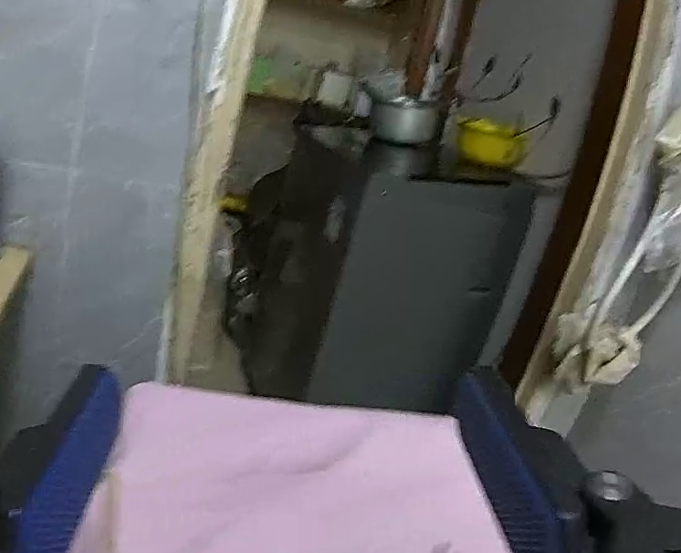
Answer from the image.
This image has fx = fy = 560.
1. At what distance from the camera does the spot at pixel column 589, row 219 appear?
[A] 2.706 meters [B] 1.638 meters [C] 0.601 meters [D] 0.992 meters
D
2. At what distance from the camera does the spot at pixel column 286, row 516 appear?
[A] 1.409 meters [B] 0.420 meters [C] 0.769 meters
B
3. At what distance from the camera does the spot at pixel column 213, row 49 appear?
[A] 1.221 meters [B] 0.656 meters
B
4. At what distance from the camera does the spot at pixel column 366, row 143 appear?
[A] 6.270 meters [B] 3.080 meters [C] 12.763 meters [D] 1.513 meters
D
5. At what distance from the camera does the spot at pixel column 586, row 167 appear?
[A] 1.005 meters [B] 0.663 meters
A
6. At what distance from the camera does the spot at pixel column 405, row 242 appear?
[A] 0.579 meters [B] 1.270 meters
B
